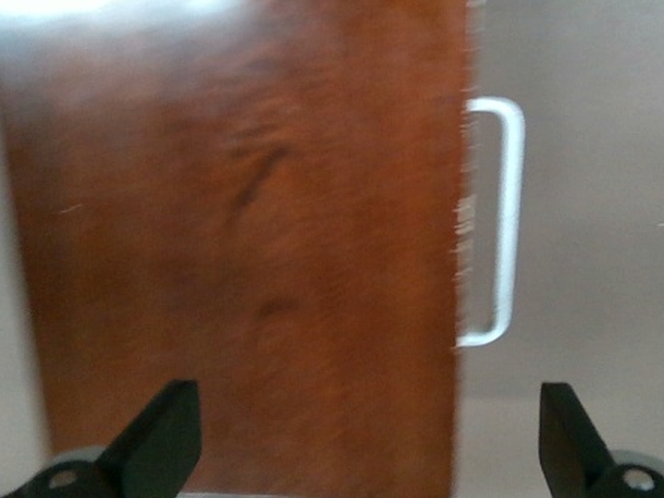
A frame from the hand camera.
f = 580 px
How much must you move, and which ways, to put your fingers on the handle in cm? right by 10.6, then up by 0.4, then forward by 37.5
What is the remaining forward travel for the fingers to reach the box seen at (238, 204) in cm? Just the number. 15.6
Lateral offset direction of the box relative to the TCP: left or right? left
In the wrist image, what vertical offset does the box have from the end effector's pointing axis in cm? up by 4.3
